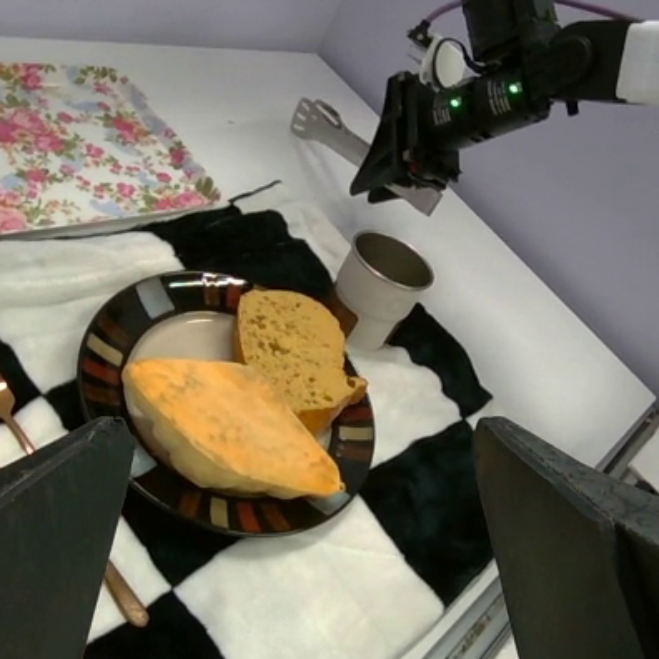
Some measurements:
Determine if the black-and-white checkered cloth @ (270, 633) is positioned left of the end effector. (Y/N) Y
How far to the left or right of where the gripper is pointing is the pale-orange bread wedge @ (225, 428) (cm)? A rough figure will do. It comes to 5 cm to the left.
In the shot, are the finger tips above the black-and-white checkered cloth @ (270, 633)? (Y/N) Y.
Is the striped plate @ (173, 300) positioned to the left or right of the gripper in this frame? The striped plate @ (173, 300)? left.
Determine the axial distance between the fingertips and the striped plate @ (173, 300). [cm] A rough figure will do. That'd be 27 cm.
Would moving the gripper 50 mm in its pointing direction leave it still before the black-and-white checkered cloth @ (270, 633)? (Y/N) N
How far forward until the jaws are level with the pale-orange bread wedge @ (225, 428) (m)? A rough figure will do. The pale-orange bread wedge @ (225, 428): 0.14 m.
